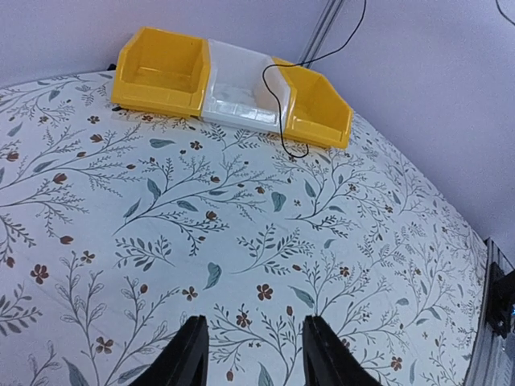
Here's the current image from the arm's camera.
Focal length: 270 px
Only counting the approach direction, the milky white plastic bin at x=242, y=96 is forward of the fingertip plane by 17.5 inches.
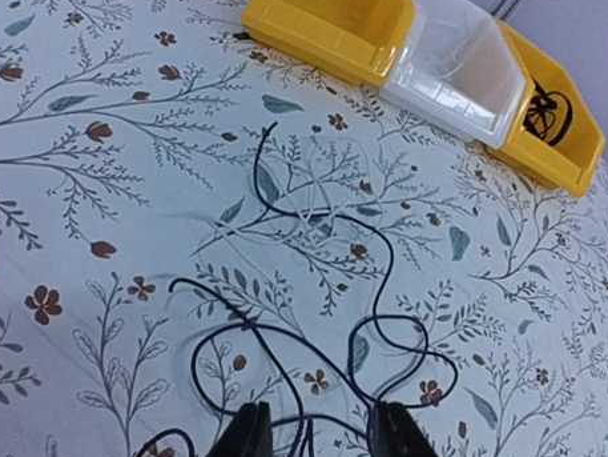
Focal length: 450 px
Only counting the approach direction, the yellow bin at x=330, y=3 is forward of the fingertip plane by 17.1 inches.
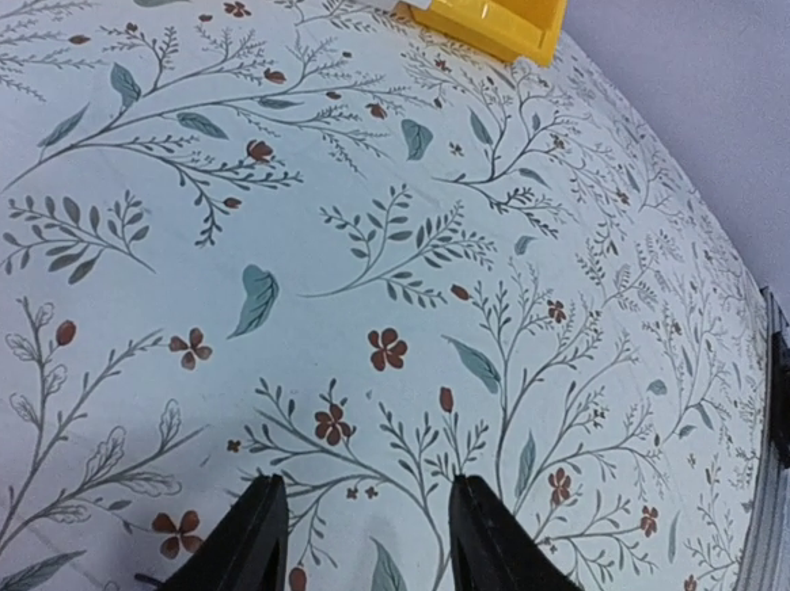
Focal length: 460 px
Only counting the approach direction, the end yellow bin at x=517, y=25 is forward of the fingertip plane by 11.5 inches.
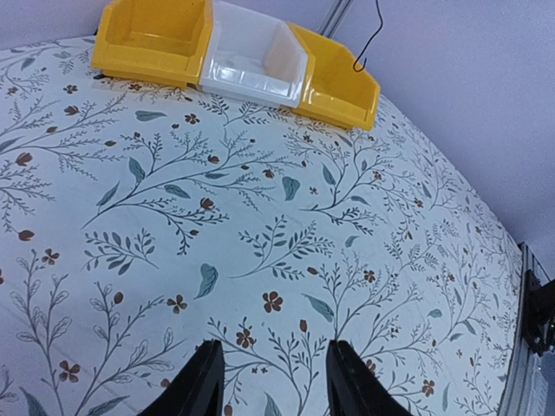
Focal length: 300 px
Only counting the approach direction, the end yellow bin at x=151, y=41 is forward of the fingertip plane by 14.3 inches.
